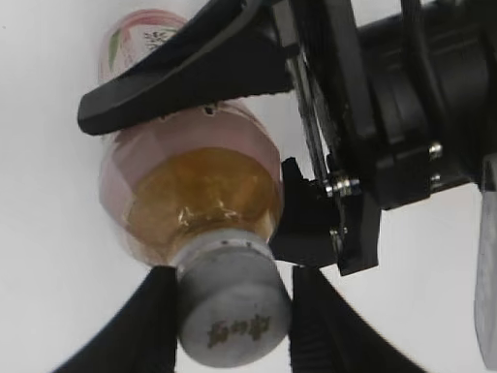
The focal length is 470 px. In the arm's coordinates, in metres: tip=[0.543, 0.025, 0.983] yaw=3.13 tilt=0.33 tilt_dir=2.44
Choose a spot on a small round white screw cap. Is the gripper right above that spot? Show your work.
Small round white screw cap: pixel (230, 316)
Spot straight below the gripper: (236, 305)
Error right in the image ≈ -0.004 m
Error up in the image ≈ 0.007 m (measured parallel to the ground, though from here the point appears below the landing spot)
Image right, in the arm's axes = (cos(yaw), sin(yaw)) = (cos(3.13), sin(3.13)) = (-1.000, 0.012)
Image up, in the arm's axes = (-sin(yaw), cos(yaw)) = (-0.012, -1.000)
Move = error right * image right + error up * image up = -0.004 * (-1.000, 0.012) + 0.007 * (-0.012, -1.000) = (0.004, -0.007) m
Target = tip + move = (0.543, 0.025) + (0.004, -0.007) = (0.547, 0.018) m
Length of the move = sqrt(0.004^2 + (-0.007)^2) = 0.008 m
Lined up (within 0.02 m)? 0.008 < 0.02, so yes
